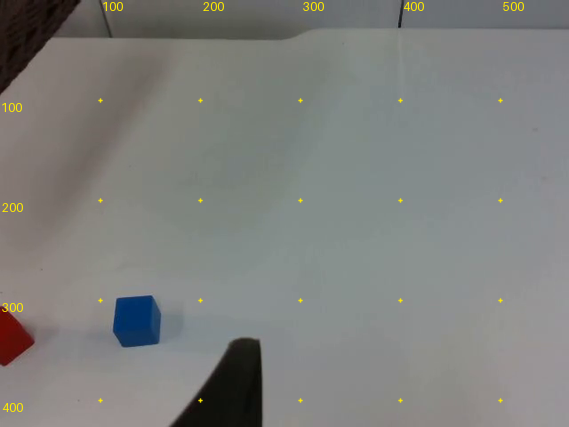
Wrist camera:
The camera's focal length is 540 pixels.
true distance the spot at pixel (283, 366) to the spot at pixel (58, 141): 36.4 cm.
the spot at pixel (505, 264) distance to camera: 47.0 cm.
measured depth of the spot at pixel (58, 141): 59.7 cm.
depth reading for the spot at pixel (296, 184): 54.3 cm.
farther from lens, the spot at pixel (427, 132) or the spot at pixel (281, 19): The spot at pixel (281, 19).
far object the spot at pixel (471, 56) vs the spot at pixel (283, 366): The spot at pixel (471, 56).
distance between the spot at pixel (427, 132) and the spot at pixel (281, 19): 26.5 cm.
